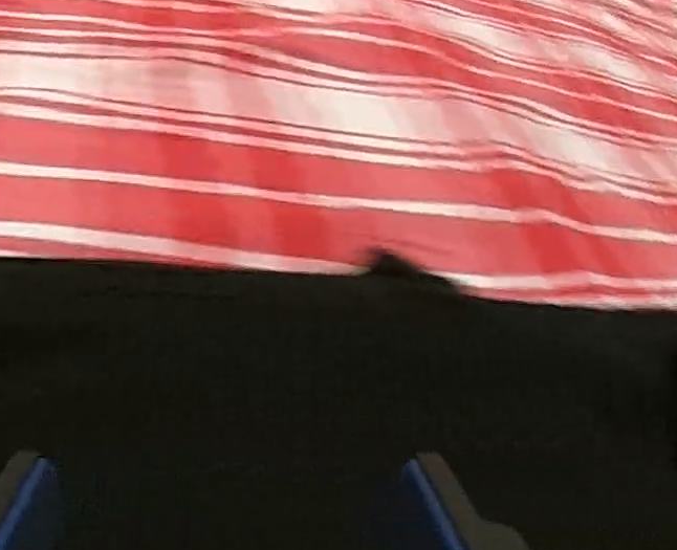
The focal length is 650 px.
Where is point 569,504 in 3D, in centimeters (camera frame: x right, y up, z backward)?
(7.8, -7.2, -19.1)

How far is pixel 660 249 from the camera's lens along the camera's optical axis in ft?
1.119

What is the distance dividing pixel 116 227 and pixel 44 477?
0.436ft

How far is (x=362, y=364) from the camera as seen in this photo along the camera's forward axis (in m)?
0.199

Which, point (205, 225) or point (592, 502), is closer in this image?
point (592, 502)

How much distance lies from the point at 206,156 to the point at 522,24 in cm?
42.6

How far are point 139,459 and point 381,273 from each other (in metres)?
0.111

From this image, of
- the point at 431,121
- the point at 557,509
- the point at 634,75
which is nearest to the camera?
the point at 557,509

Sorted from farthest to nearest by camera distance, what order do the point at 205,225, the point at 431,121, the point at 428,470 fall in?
the point at 431,121 > the point at 205,225 > the point at 428,470

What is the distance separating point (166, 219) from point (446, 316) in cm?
10.7

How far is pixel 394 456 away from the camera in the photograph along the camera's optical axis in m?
0.181

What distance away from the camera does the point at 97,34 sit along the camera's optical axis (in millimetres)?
322

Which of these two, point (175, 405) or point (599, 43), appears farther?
point (599, 43)

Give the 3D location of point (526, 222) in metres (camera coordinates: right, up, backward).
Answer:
(0.094, 0.026, -0.309)

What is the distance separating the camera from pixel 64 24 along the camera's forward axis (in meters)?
0.322

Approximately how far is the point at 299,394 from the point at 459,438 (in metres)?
0.053

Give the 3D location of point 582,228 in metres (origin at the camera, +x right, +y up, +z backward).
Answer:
(0.130, 0.025, -0.324)

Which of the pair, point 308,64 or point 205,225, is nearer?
point 205,225

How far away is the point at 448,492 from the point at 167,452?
0.083m

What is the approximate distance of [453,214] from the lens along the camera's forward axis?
0.295 meters

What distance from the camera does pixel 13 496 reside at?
0.089 metres

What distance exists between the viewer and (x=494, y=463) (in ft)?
0.627

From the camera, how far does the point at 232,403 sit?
172mm
